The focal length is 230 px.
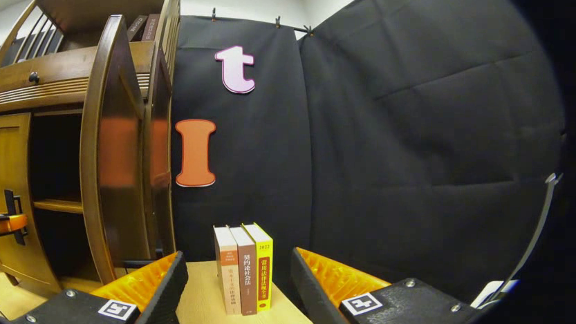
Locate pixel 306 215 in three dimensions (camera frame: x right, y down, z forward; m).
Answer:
(0.107, 0.315, 1.141)

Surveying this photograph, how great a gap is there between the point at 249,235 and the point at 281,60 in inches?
41.78

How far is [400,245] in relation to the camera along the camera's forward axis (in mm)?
724

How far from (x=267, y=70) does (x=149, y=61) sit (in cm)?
84.2

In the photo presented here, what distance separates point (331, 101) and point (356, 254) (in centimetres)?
84.6

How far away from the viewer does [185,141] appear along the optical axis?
0.877 m

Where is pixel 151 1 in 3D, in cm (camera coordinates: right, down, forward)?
(-47.6, -71.9, 51.5)

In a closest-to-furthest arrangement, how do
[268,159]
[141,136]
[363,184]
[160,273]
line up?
[160,273] → [141,136] → [363,184] → [268,159]

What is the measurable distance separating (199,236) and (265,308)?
0.536m

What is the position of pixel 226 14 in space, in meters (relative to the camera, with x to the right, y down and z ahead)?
(-0.323, -1.051, 1.067)

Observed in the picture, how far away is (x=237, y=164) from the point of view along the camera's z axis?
1.001 m

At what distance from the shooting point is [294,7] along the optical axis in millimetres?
2025

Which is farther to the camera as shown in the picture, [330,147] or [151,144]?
[330,147]

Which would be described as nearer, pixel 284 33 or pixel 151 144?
pixel 151 144

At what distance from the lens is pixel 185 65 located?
892 mm

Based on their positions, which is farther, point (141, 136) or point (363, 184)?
point (363, 184)

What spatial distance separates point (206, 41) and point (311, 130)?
0.802 meters

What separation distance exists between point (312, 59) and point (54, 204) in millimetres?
1413

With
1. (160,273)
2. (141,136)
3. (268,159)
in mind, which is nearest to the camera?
(160,273)

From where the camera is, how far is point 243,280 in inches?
19.09

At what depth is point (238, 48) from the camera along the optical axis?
1.026 meters

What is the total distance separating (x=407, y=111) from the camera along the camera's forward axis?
0.735 m

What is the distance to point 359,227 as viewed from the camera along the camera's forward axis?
91.3 cm
